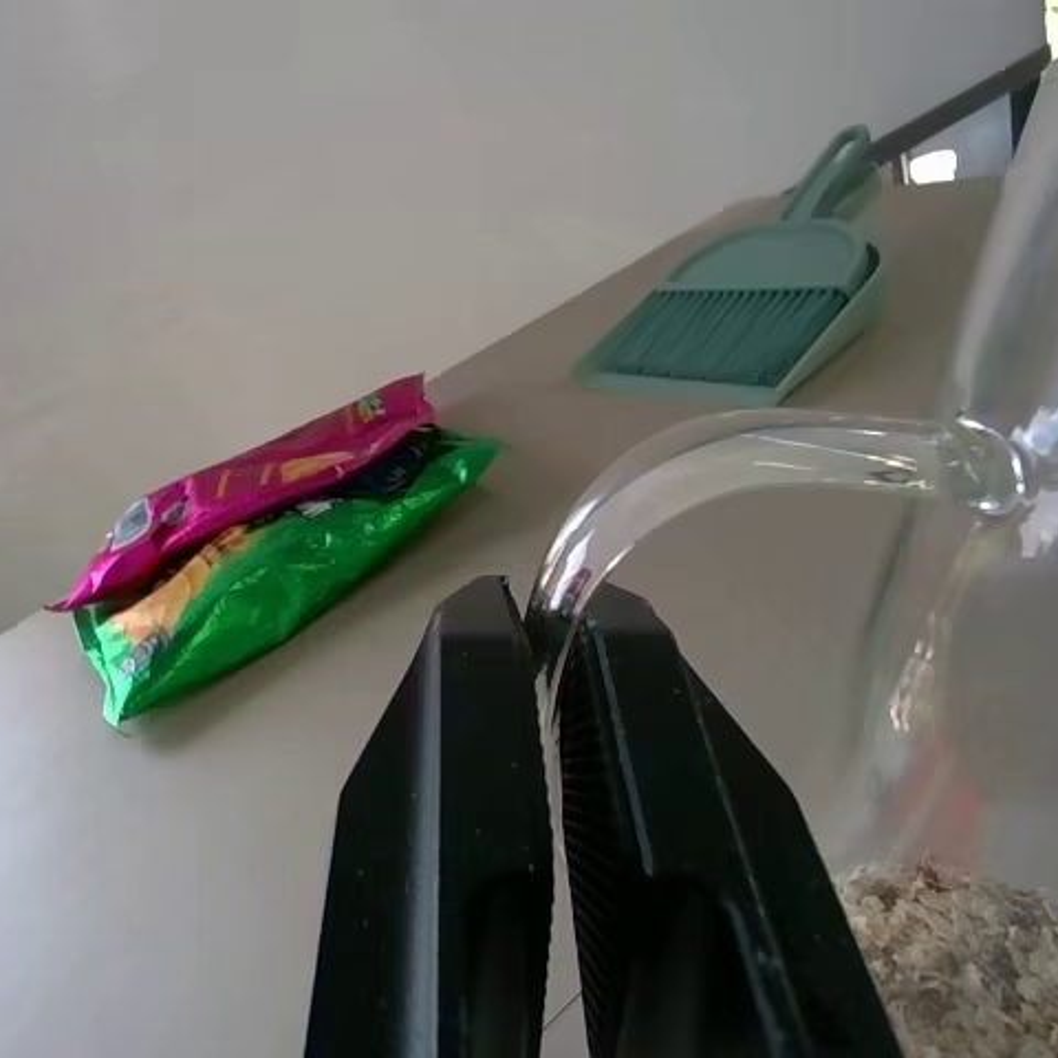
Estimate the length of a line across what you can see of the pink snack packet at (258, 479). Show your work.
True size ≈ 19.7 cm
Endpoints: (80, 575), (421, 392)
Size in the image = √((421 - 80)² + (575 - 392)²) = 387 px
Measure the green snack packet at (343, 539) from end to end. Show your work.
True size ≈ 18.8 cm
Endpoints: (98, 669), (490, 462)
Size in the image = √((490 - 98)² + (669 - 462)²) = 443 px
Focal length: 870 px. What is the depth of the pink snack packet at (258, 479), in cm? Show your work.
Distance from the camera = focal length · true size / size in the image = 870 · 19.7 / 387 = 44.3 cm
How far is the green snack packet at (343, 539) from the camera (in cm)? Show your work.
Distance from the camera = focal length · true size / size in the image = 870 · 18.8 / 443 = 36.9 cm
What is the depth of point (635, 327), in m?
0.48
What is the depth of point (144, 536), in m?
0.41
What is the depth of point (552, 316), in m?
0.61
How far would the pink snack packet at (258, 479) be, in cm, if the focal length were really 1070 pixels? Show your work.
Distance from the camera = focal length · true size / size in the image = 1070 · 19.7 / 387 = 54.5 cm
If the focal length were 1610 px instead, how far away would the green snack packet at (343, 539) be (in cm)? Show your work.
Distance from the camera = focal length · true size / size in the image = 1610 · 18.8 / 443 = 68.3 cm
